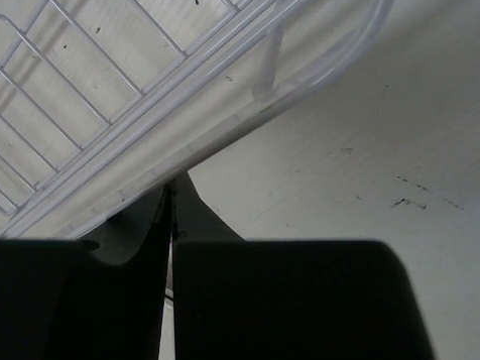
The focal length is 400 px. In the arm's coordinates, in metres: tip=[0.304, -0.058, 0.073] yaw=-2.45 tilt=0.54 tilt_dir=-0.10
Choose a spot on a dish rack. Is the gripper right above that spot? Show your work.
Dish rack: at (24, 163)
Spot straight below the gripper: (225, 106)
Error right in the picture ≈ -0.149 m
Error up in the picture ≈ -0.077 m
Picture right, in the arm's axes = (cos(yaw), sin(yaw)) = (cos(-2.45), sin(-2.45)) = (-0.770, -0.638)
Picture up, in the arm's axes = (-sin(yaw), cos(yaw)) = (0.638, -0.770)
Move = error right × picture right + error up × picture up = -0.149 × (-0.770, -0.638) + (-0.077) × (0.638, -0.770) = (0.066, 0.154) m
New position = tip + move = (0.304, -0.058) + (0.066, 0.154) = (0.370, 0.096) m
Distance to move = √(0.066² + 0.154²) = 0.168 m
Lined up (within 0.02 m)? 0.168 ≥ 0.02, so no
